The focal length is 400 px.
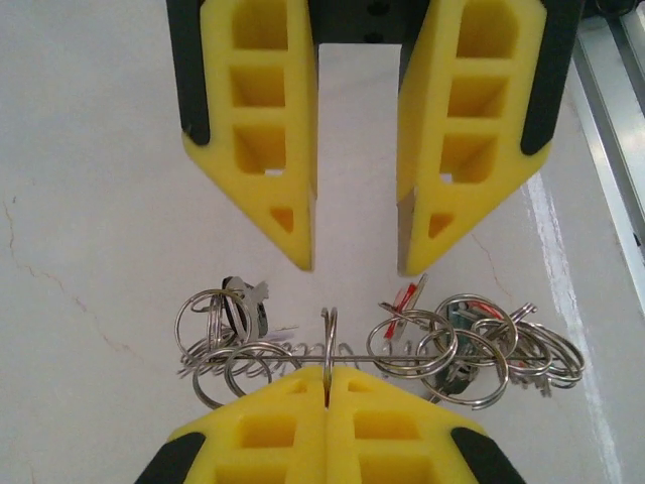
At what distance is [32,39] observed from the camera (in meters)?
0.42

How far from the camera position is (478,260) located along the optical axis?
26.1 centimetres

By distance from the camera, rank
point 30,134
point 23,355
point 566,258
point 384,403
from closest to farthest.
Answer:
point 384,403 → point 566,258 → point 23,355 → point 30,134

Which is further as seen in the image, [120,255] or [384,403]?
[120,255]

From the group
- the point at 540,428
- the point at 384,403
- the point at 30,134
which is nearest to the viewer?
the point at 384,403

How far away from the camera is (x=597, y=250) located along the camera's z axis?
0.25 meters

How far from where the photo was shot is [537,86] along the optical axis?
0.244ft

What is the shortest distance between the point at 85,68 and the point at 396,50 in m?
0.31

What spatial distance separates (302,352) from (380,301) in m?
0.06

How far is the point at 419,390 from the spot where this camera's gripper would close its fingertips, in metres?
0.17

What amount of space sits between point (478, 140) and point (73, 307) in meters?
0.34

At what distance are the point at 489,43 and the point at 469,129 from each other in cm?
1.9

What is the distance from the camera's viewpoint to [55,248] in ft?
1.11

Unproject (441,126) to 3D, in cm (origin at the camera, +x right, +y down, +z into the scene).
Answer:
(2.3, -2.2, 7.7)

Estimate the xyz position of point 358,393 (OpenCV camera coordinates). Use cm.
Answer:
(0.7, 2.9, 7.7)

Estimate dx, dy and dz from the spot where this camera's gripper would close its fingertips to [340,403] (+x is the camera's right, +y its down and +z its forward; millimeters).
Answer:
(2, -5, -21)

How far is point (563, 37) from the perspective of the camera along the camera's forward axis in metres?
0.07

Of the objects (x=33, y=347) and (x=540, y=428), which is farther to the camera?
(x=33, y=347)

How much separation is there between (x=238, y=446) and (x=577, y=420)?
0.781ft

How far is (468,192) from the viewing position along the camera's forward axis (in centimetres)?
8.1

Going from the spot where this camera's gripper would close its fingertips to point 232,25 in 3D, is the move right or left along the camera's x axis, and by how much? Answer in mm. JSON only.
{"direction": "left", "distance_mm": 19}

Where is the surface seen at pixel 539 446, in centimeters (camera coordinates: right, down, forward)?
(12.4, 11.7, 22.5)

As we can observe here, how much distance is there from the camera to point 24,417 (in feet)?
0.98

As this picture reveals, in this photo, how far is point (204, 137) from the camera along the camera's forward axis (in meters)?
0.08

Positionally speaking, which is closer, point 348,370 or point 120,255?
point 348,370

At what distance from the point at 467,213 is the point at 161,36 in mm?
401

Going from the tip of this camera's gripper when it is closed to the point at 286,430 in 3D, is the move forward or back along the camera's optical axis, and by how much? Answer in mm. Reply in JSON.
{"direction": "back", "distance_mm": 22}
